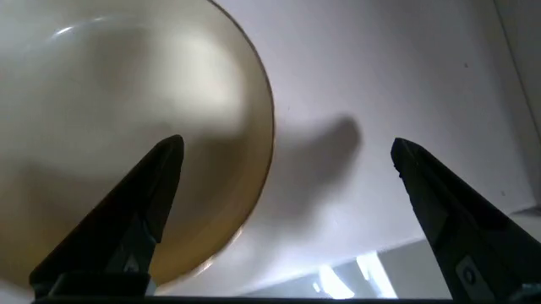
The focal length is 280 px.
the surface at (341, 89) z-depth: 0.166 m
viewer distance to the shelf at (381, 68): 0.168 m
the surface at (331, 46) camera range: 0.166 m
camera range to the surface at (155, 129): 0.156 m
